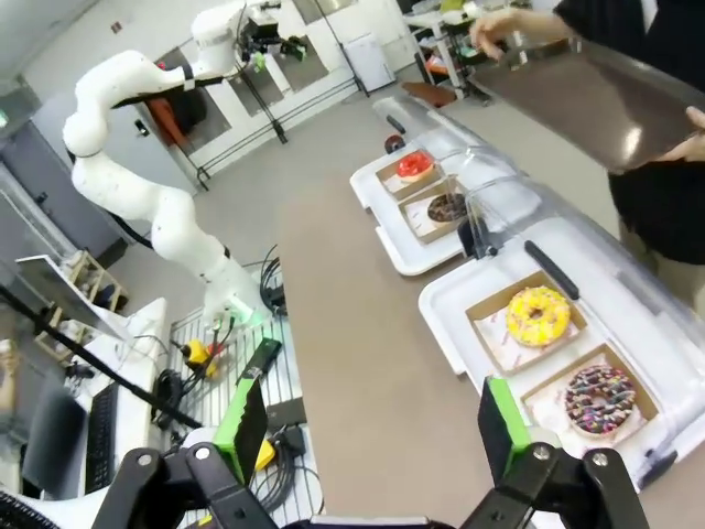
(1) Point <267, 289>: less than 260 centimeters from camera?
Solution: yes
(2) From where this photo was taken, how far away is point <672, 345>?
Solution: 41.5 centimeters
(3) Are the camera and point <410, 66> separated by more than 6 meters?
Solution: no
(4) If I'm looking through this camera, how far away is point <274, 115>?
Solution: 405.0 centimeters
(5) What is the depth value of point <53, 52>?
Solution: 281.0 centimeters
